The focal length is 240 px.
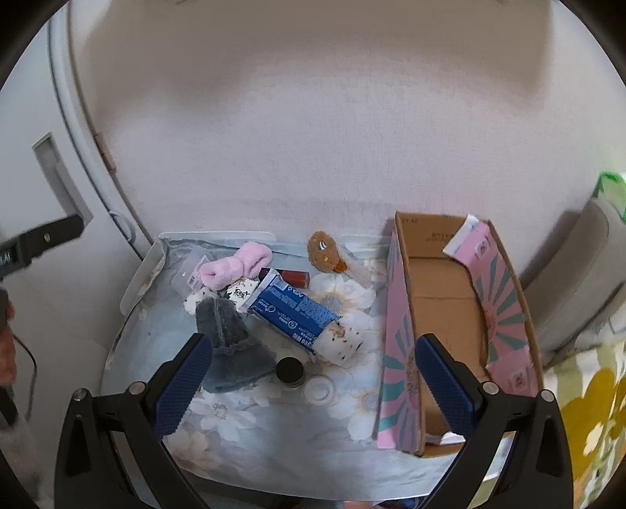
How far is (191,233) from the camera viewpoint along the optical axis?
447mm

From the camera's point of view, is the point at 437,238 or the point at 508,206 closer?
the point at 508,206

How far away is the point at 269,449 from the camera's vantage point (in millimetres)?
216

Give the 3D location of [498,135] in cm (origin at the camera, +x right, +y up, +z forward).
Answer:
(21.9, 15.4, 19.0)

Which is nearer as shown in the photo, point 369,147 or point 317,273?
point 369,147

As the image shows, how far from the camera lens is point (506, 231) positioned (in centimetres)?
26.6

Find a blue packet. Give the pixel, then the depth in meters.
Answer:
(294, 309), 0.335 meters

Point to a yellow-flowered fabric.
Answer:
[595,411]

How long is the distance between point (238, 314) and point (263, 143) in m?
0.25

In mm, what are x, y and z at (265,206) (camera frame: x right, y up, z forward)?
(-81, 99, 388)

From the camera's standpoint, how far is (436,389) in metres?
0.08

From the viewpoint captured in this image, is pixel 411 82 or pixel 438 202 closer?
pixel 411 82

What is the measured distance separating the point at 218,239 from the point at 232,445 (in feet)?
1.17

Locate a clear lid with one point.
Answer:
(320,388)

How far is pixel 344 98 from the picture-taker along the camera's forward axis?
0.25m

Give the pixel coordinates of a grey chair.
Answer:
(579,282)

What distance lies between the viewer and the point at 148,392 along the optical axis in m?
0.06

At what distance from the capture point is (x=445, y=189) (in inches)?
11.30

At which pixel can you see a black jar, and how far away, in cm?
(290,370), 27.7 cm

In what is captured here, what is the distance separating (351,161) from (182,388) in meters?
0.33

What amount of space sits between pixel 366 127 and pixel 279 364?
1.073 ft

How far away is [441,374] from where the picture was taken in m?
0.08

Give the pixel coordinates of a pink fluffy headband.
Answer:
(235, 266)
